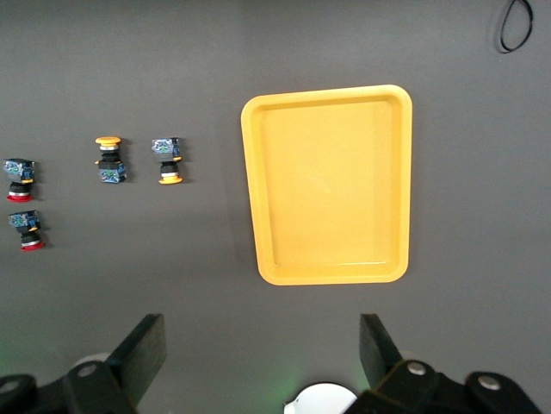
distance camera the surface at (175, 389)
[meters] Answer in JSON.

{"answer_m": 0.752}

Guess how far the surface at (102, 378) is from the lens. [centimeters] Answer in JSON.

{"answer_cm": 10.1}

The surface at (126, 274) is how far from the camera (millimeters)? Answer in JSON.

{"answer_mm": 675}

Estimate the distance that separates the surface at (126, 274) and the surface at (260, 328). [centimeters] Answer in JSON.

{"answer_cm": 29.3}

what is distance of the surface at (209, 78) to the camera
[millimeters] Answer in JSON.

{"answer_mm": 548}

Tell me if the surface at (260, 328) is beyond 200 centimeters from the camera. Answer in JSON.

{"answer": false}

